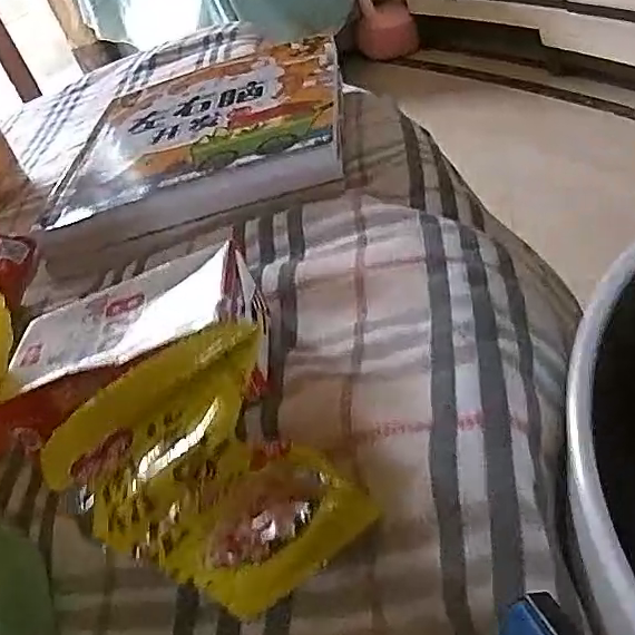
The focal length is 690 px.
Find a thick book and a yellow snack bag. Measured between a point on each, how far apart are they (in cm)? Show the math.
Thick book: at (236, 135), depth ≈ 32.2 cm
Yellow snack bag: at (236, 517), depth ≈ 15.4 cm
Difference across the image ≈ 15.9 cm
Depth difference = 32.2 - 15.4 = 16.8 cm
Straight-line distance = √(difference across the image² + depth difference²) = √(15.9² + 16.8²) = 23.1 cm
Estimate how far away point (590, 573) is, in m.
0.117
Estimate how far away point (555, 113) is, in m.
1.219
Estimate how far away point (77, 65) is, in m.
2.239
